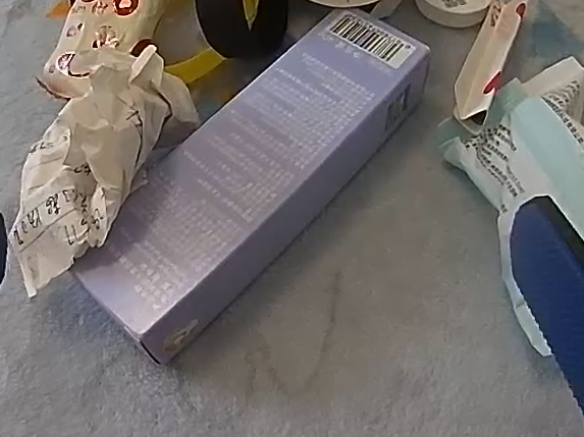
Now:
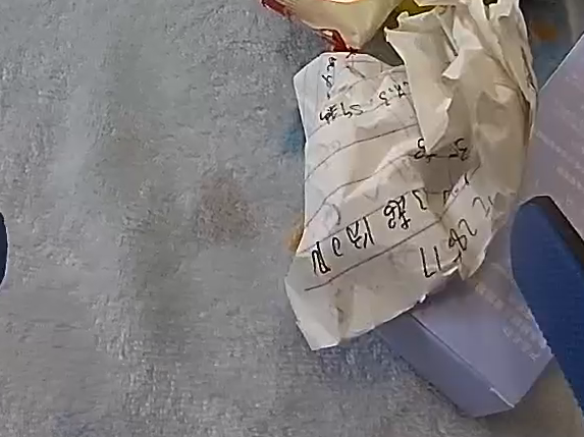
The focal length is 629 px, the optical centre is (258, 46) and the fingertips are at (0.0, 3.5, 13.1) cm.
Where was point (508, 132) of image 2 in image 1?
[101, 148]
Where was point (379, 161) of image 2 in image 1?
[52, 175]
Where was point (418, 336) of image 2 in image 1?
[86, 292]
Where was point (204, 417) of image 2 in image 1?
out of view
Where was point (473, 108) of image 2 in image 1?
[74, 134]
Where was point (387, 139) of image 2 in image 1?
[60, 161]
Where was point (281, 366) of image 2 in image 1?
[34, 324]
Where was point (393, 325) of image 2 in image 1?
[66, 282]
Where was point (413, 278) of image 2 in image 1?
[63, 246]
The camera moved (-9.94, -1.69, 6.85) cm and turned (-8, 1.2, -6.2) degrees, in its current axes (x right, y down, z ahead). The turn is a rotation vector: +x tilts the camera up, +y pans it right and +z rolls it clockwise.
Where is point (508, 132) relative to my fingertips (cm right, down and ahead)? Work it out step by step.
In image 1: (101, 148)
Lens distortion: noticeable, but triangulation still works here
Corrected for the turn = (101, 148) rotated by (8, -1.2, 6.2) degrees = (83, 42)
Shift in x = 83 - 508 = -425 px
Pixels from centre = 83 - 258 = -175 px
Depth = (focal length · move right - pixels from centre · move ahead) / shift = (629 · (-9.94) - (-175) · 6.85) / (-425) = (-6252.26 - (-1198.75)) / (-425) = -5053.51 / (-425) = 11.9 cm
Right of the camera ≈ 5.0 cm
Down from the camera ≈ 1.7 cm
Offset = (right, down, depth) - fingertips = (5.0, 1.7, 11.9) - (0.0, 3.5, 13.1) = (5.0, -1.8, -1.2) cm
Between the fingers? no
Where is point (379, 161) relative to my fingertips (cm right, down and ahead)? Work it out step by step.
In image 1: (52, 175)
Lens distortion: noticeable, but triangulation still works here
Corrected for the turn = (52, 175) rotated by (8, -1.2, 6.2) degrees = (33, 63)
Shift in x = 33 - 379 = -346 px
Pixels from centre = 33 - 258 = -225 px
Depth = (focal length · move right - pixels from centre · move ahead) / shift = (629 · (-9.94) - (-225) · 6.85) / (-346) = (-6252.26 - (-1541.25)) / (-346) = -4711.01 / (-346) = 13.6 cm
Right of the camera = (x - centre x) · depth / focal length = (379 - 258) · 13.6 / 629 = 2.6 cm
Down from the camera = (y - centre y) · depth / focal length = (161 - 46) · 13.6 / 629 = 2.5 cm
Offset = (right, down, depth) - fingertips = (2.6, 2.5, 13.6) - (0.0, 3.5, 13.1) = (2.6, -1.0, 0.5) cm
Between the fingers? maybe
